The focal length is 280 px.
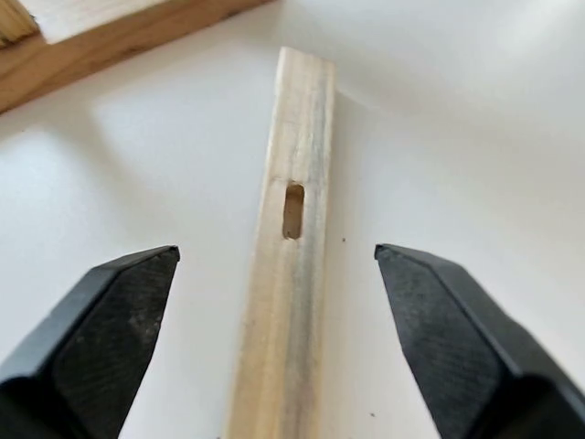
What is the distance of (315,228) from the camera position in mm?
126

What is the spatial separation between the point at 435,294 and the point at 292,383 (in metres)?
0.064

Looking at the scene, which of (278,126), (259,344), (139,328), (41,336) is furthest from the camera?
(278,126)

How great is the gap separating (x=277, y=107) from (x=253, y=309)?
0.348 ft

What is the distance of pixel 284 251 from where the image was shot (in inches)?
4.72

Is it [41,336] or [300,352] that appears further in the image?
[300,352]

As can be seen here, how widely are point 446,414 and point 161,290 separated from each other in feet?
0.275

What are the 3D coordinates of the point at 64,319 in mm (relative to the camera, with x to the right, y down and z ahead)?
(-45, 17, 56)

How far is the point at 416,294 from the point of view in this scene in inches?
2.97

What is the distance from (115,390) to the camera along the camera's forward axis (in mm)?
65

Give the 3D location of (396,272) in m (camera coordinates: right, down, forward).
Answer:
(0.034, 0.011, 0.087)

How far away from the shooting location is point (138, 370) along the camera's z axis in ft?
0.245

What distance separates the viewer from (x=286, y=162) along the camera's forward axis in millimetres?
137

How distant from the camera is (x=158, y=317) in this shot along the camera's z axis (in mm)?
87

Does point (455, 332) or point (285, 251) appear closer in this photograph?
point (455, 332)

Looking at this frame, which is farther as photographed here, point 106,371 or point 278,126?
point 278,126

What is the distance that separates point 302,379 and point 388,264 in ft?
0.176

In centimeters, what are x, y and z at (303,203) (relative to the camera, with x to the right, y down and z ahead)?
(0.8, -1.5, 13.0)

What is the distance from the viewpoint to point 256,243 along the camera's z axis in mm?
121

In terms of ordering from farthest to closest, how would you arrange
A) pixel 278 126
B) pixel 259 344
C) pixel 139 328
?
1. pixel 278 126
2. pixel 259 344
3. pixel 139 328

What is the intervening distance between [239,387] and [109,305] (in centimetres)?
5.9

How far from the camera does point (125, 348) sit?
70 mm

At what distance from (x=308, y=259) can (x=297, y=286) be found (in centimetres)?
1.3
